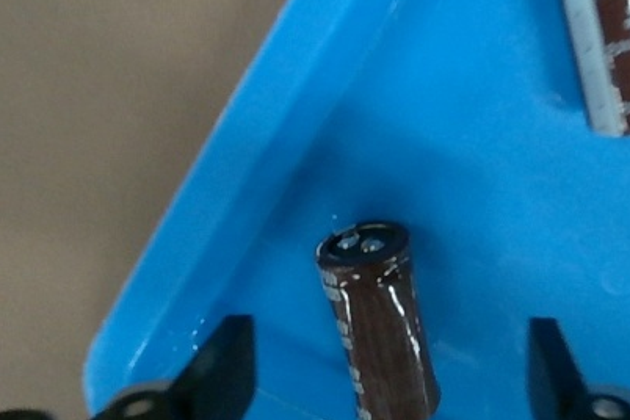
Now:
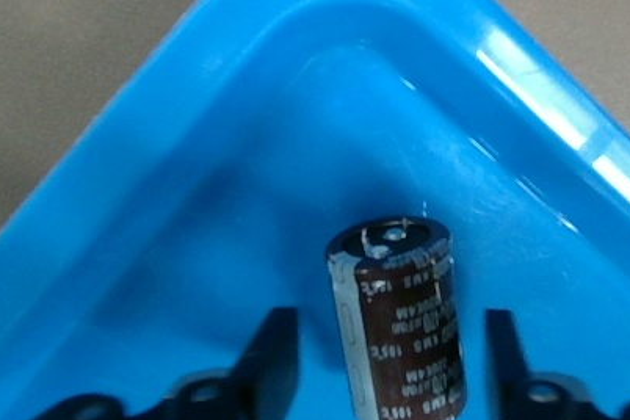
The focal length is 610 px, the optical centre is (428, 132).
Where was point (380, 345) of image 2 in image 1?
[614, 44]
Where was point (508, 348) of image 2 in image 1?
on the gripper
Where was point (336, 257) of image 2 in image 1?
out of view
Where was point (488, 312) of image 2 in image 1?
on the gripper
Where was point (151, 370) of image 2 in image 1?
[413, 113]
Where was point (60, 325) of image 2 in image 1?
[347, 63]
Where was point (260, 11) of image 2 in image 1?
out of view
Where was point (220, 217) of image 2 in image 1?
out of view
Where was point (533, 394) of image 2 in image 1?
on the gripper
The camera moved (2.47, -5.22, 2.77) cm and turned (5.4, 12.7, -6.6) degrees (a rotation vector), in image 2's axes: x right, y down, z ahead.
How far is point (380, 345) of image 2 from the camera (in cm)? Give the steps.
In image 1: (614, 44)
Lens distortion: small
With the camera's turn undone = (614, 44) rotated by (-5.4, -12.7, 6.6) degrees = (478, 118)
Shift in y = 118 − 345 = -227 px
Pixels from centre = 118 − 132 = -14 px
Depth = (focal length × move down − pixels from centre × move ahead) ÷ shift = (610 × (-5.22) − (-14) × 2.77) ÷ (-227) = (-3184.2 − (-38.78)) ÷ (-227) = -3145.42 ÷ (-227) = 13.9 cm
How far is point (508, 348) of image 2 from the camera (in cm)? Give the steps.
In image 1: it moves with the camera, so can't triangulate
Depth by eye ≈ 13.7 cm
